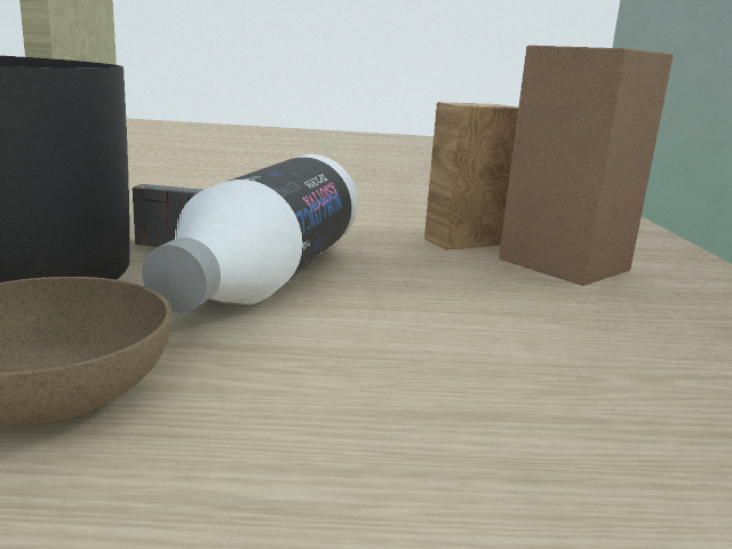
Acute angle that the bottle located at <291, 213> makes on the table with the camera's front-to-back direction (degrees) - 14°
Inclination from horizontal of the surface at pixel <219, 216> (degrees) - 28°
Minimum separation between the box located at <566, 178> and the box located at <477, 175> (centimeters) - 2.0 centimetres
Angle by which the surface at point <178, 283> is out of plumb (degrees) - 0°
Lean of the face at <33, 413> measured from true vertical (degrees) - 37°
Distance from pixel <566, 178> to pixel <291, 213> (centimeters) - 17.5 centimetres
